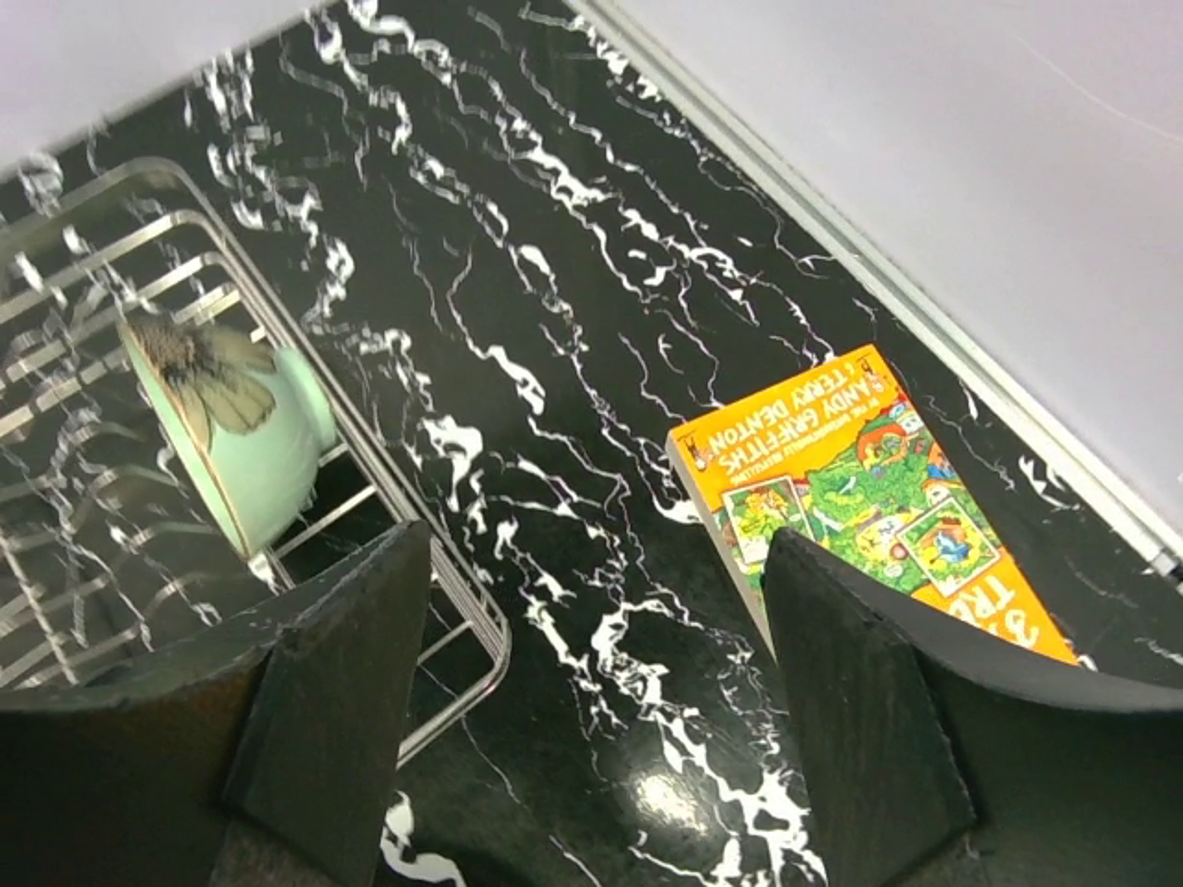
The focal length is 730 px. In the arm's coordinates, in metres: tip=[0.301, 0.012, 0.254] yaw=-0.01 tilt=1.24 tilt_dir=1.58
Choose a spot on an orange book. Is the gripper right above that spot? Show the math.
Orange book: pixel (871, 498)
Spot straight below the gripper: (619, 656)
Gap right in the picture ≈ 0.134 m
Gap up in the picture ≈ 0.077 m
Picture right, in the arm's axes = (cos(yaw), sin(yaw)) = (cos(-0.01), sin(-0.01)) = (1.000, -0.010)
Picture up, in the arm's axes = (-sin(yaw), cos(yaw)) = (0.010, 1.000)
Move = gap right * picture right + gap up * picture up = 0.134 * (1.000, -0.010) + 0.077 * (0.010, 1.000) = (0.135, 0.076) m
New position = tip + move = (0.301, 0.012) + (0.135, 0.076) = (0.436, 0.088) m
Length of the move = sqrt(0.135^2 + 0.076^2) = 0.155 m
Lined up (within 0.02 m)? 0.155 >= 0.02, so no
